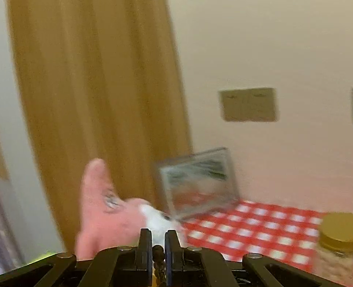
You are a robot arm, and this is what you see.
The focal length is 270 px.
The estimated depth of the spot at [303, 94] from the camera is 62.7 cm.
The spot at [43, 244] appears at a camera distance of 71.2 cm.
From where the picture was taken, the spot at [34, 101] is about 51.4 cm away.
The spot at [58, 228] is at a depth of 56.0 cm.
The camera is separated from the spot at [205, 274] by 7.7 cm.
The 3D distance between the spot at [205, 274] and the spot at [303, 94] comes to 65.3 cm.
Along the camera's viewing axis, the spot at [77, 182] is 59.6 cm out.
